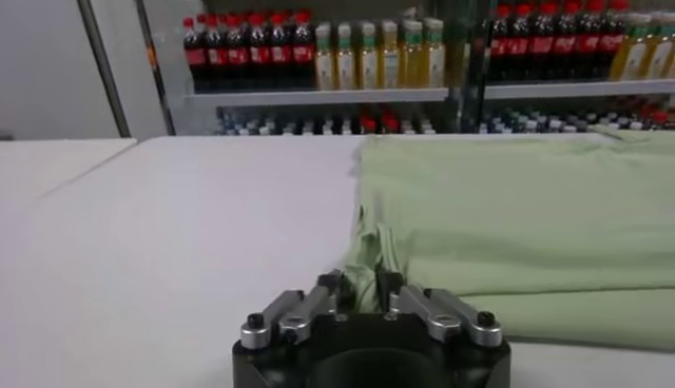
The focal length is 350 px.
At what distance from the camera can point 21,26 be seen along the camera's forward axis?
1621 mm

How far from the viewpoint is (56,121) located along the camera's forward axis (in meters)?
1.863

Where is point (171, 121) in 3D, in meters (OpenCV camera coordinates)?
(-0.573, -0.256, 1.164)

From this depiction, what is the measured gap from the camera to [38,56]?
5.532ft

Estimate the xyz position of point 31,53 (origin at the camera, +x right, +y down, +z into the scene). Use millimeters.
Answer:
(-1516, -705, 1681)

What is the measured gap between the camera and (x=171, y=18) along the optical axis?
3.585 ft

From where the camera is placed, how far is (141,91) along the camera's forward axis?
70.28 inches

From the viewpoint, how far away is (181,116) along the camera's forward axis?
3.940ft

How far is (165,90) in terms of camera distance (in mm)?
1116

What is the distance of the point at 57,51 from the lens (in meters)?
1.673

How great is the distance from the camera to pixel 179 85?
1160 mm
